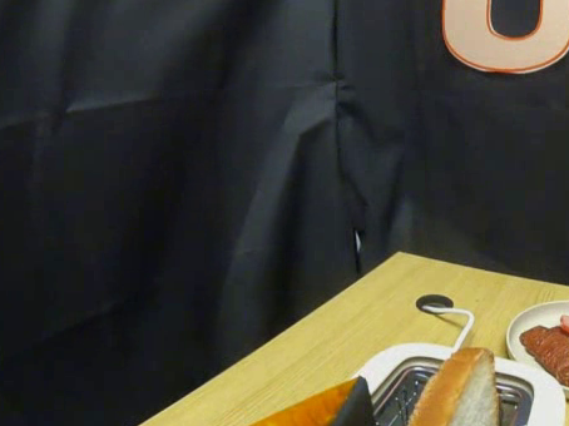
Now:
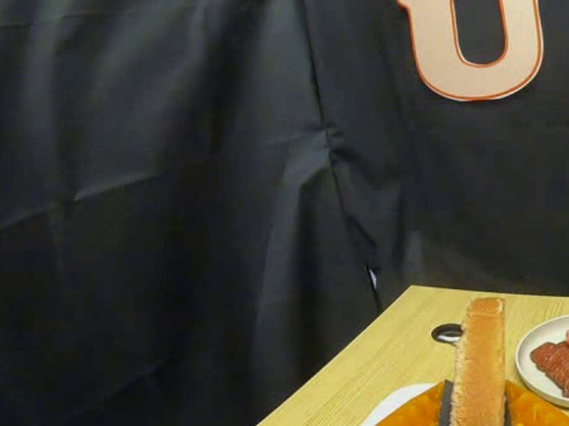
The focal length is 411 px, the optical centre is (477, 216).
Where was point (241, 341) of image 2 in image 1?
[209, 291]
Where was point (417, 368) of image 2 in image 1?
[397, 337]
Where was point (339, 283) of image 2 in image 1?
[321, 241]
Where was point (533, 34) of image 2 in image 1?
[568, 15]
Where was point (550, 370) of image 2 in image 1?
[541, 354]
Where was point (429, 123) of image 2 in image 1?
[443, 89]
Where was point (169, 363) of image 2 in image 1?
[131, 305]
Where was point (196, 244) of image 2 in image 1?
[181, 181]
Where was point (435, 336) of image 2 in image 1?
[419, 306]
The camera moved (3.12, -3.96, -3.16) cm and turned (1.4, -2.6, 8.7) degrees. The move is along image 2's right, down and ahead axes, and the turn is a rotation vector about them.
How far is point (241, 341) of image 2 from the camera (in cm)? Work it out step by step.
Same point in image 1: (209, 291)
Lens distortion: too large to triangulate
Estimated depth ≈ 73.3 cm
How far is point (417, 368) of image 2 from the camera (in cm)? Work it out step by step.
Same point in image 1: (397, 337)
Lens distortion: too large to triangulate
Estimated depth ≈ 53.7 cm
